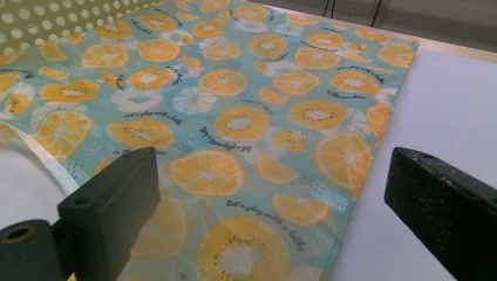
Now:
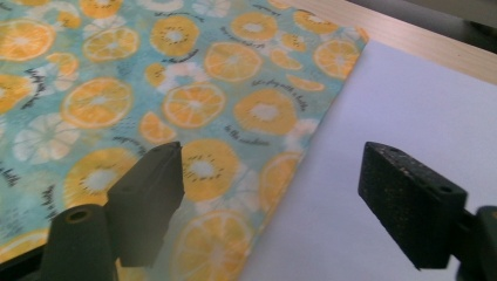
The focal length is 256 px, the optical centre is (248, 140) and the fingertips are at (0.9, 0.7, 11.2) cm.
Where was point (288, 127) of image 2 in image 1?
[375, 91]
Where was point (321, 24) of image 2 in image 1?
[378, 35]
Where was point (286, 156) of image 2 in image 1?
[381, 105]
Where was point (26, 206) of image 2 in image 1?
[191, 136]
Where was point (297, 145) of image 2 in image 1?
[385, 101]
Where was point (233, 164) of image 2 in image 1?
[342, 109]
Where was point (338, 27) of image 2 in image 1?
[392, 37]
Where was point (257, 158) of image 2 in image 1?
[359, 106]
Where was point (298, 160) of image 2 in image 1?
[390, 108]
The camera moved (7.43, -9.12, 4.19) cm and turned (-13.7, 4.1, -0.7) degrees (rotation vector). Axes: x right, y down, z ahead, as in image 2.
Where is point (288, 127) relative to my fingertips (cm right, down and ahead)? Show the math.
Match in image 1: (375, 91)
Lens distortion: small
Corrected for the turn = (375, 91) rotated by (13.7, -4.1, 0.7) degrees = (363, 28)
Shift in y = 28 - 127 = -99 px
Pixels from centre = 28 - 140 = -112 px
Depth = (focal length × move down - pixels from centre × move ahead) / shift = (256 × (-9.12) - (-112) × 4.19) / (-99) = (-2334.72 - (-469.28)) / (-99) = -1865.44 / (-99) = 18.8 cm
Right of the camera = (x - centre x) × depth / focal length = (288 - 248) × 18.8 / 256 = 2.9 cm
Down from the camera = (y - centre y) × depth / focal length = (127 - 140) × 18.8 / 256 = -1.0 cm
Offset = (right, down, depth) - fingertips = (2.9, -1.0, 18.8) - (0.9, 0.7, 11.2) = (2.0, -1.7, 7.6) cm
Would closing now pinch that exact spot? no
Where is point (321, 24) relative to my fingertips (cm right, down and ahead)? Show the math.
Match in image 1: (378, 35)
Lens distortion: small
Corrected for the turn = (378, 35) rotated by (13.7, -4.1, 0.7) degrees = (374, -39)
Shift in y = -39 - 24 = -63 px
Pixels from centre = -39 - 140 = -179 px
Depth = (focal length × move down - pixels from centre × move ahead) / shift = (256 × (-9.12) - (-179) × 4.19) / (-63) = (-2334.72 - (-750.01)) / (-63) = -1584.71 / (-63) = 25.2 cm
Right of the camera ≈ 7.3 cm
Down from the camera ≈ -11.5 cm
Offset = (right, down, depth) - fingertips = (7.3, -11.5, 25.2) - (0.9, 0.7, 11.2) = (6.4, -12.2, 14.0) cm
Would closing now pinch that exact spot? no
